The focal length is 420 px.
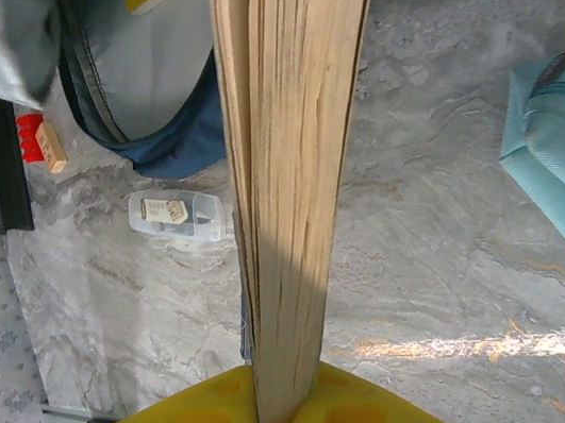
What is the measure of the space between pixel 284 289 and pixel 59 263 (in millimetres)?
635

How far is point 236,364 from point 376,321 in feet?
0.535

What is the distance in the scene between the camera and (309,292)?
67 mm

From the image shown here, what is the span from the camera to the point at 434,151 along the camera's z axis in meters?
0.253

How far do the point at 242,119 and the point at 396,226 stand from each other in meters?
0.231

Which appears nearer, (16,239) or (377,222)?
(377,222)

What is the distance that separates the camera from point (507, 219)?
9.20 inches

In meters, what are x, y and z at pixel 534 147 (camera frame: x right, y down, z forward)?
(0.104, -0.027, 0.175)

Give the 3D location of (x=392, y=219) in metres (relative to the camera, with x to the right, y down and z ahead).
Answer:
(0.072, 0.005, 0.275)

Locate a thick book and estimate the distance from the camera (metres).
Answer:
(296, 186), 0.062 metres

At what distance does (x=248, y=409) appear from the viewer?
0.069 metres

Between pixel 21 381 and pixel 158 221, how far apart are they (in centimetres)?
58.5

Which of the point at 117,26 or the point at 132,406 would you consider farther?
the point at 132,406

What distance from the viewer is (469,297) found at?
0.252 meters

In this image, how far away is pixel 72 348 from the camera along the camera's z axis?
0.622 m

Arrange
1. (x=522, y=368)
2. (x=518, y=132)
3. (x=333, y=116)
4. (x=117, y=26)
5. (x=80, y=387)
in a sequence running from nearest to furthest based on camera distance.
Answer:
(x=333, y=116) < (x=518, y=132) < (x=522, y=368) < (x=117, y=26) < (x=80, y=387)

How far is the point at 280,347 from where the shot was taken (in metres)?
0.068

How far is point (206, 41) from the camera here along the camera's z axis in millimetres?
281
